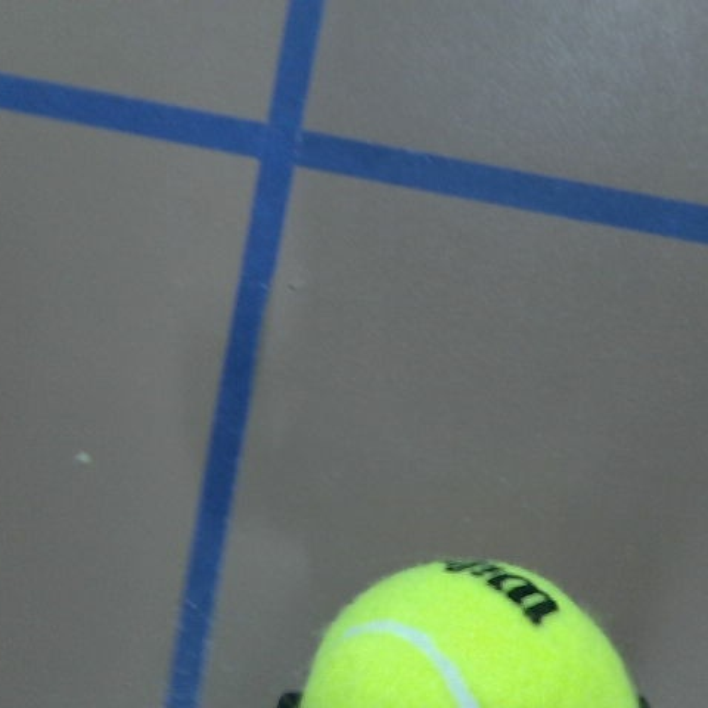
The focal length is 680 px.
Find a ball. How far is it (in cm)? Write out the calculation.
Position in the image: (447, 633)
Edges: (326, 633), (604, 633)
Span in pixels = 604 - 326 = 278 px
Real span ≈ 5.4 cm
Depth = focal length · real span / span in pixels = 680 · 5.4 / 278 = 13.2 cm
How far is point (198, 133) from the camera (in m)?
0.196
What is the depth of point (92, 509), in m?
0.204
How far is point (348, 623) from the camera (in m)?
0.135
